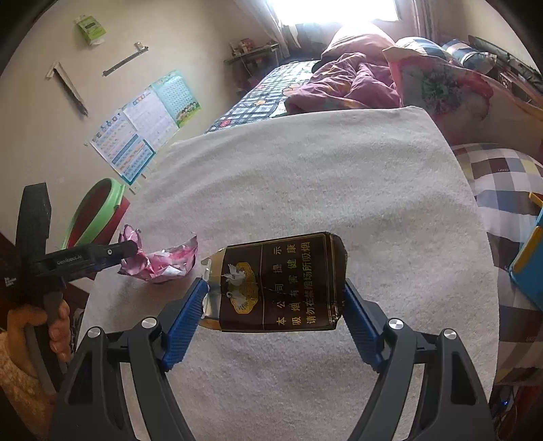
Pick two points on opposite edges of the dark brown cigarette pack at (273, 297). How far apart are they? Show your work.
Real span ≈ 4.8 cm
Edges: (272, 239), (274, 332)
Apparent span = √((274 - 272)² + (332 - 239)²) = 93 px
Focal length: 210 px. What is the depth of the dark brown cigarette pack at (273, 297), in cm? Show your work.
Depth = focal length · real span / apparent span = 210 · 4.8 / 93 = 10.8 cm
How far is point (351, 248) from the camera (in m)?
0.169
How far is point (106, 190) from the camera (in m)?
0.391
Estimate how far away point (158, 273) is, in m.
0.183
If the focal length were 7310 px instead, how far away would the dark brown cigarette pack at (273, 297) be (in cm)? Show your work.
Depth = focal length · real span / apparent span = 7310 · 4.8 / 93 = 377.3 cm
